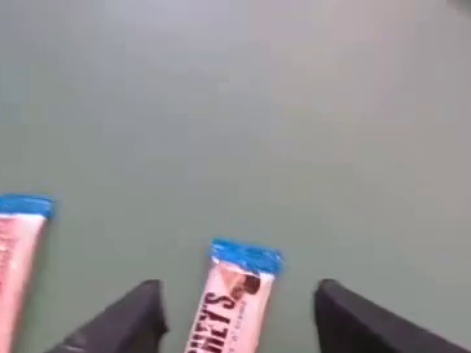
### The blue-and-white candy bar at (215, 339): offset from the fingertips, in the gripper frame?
left by 0.7 centimetres / down by 5.2 centimetres / forward by 6.0 centimetres

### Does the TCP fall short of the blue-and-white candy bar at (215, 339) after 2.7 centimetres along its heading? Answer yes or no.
yes

